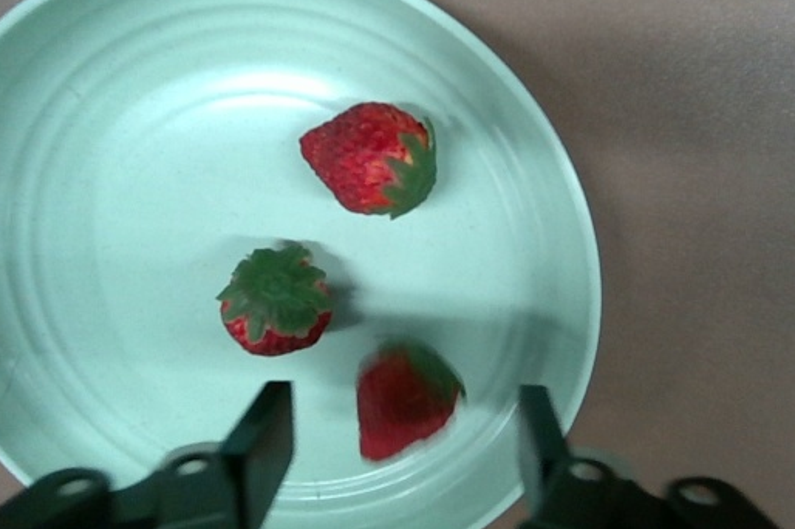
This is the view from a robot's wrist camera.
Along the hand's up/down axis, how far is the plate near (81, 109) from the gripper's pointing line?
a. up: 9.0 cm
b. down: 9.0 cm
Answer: a. up: 9.0 cm
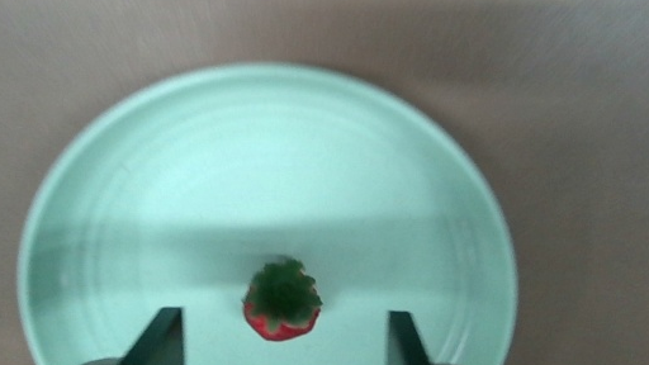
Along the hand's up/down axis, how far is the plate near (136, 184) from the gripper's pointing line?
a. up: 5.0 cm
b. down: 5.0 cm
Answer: a. up: 5.0 cm
